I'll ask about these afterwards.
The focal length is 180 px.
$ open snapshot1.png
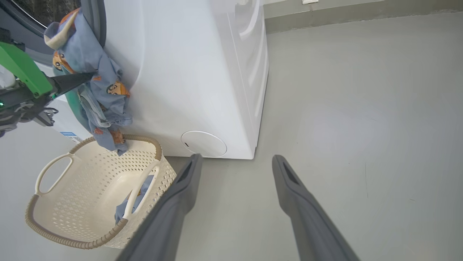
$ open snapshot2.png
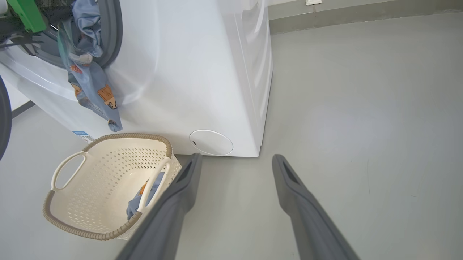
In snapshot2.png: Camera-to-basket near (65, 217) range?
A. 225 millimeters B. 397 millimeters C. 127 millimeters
B. 397 millimeters
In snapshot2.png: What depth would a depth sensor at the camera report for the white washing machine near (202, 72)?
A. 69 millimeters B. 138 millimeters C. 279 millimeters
C. 279 millimeters
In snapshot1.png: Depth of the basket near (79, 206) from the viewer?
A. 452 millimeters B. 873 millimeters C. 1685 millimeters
A. 452 millimeters
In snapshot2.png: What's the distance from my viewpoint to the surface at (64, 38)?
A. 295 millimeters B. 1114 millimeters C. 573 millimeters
A. 295 millimeters
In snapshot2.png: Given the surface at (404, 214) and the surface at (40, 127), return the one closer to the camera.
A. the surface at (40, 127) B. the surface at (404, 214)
B. the surface at (404, 214)
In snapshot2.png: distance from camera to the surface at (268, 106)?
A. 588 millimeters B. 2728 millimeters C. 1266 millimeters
A. 588 millimeters
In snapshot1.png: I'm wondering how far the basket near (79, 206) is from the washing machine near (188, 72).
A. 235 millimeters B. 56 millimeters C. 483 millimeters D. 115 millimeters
C. 483 millimeters
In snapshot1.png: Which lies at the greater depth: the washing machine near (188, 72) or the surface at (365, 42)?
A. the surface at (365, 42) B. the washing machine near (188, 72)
A. the surface at (365, 42)
